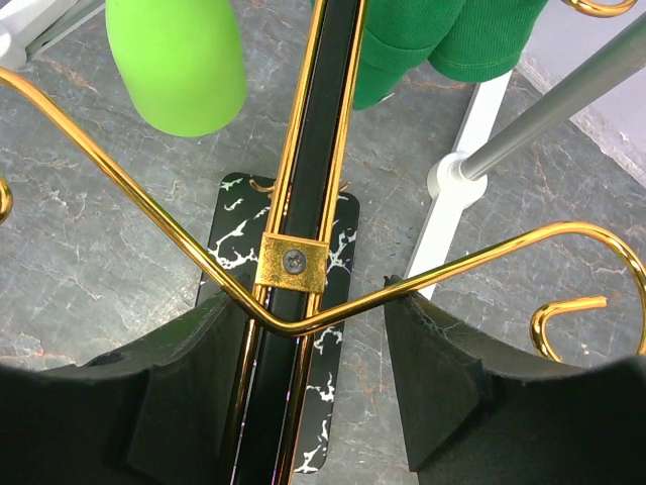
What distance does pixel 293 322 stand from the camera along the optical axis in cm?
12.9

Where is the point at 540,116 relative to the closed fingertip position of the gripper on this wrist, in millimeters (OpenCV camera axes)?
(157, -107, 129)

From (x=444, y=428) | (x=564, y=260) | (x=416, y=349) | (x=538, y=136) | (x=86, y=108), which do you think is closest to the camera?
(x=444, y=428)

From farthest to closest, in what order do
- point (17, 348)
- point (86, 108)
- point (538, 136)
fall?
point (86, 108) → point (17, 348) → point (538, 136)

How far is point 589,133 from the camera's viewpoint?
47.2 centimetres

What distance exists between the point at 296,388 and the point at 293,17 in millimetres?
444

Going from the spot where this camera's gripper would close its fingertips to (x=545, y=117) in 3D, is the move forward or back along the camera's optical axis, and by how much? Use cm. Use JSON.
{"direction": "forward", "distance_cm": 12.6}

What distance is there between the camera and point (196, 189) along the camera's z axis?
397 mm

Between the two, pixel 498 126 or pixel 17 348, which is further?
pixel 498 126

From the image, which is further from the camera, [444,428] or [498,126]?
[498,126]

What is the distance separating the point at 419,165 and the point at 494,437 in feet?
1.32

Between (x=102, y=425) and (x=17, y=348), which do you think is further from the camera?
(x=17, y=348)

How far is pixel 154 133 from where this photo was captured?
1.320 feet

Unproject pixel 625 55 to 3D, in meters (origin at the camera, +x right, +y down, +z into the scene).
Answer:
(0.166, -0.103, 0.214)

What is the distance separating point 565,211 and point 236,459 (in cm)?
46.3

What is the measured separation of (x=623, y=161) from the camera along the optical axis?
46.8cm

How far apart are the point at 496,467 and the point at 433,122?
43.3 centimetres

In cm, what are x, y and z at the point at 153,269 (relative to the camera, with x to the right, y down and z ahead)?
(-16.2, 2.5, 37.7)

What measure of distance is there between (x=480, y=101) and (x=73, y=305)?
0.47 metres

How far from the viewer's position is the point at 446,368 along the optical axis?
0.08 meters

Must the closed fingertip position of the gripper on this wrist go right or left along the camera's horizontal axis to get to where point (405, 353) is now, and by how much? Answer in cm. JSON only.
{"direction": "right", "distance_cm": 2.7}

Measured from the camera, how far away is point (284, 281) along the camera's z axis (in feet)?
0.46

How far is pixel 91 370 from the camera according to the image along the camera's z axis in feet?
0.22

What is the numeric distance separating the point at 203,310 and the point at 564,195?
0.47 m

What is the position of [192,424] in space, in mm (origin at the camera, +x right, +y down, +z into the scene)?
(-27, 38, 82)

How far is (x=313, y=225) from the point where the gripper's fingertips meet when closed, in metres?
0.02

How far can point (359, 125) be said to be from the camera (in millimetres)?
435
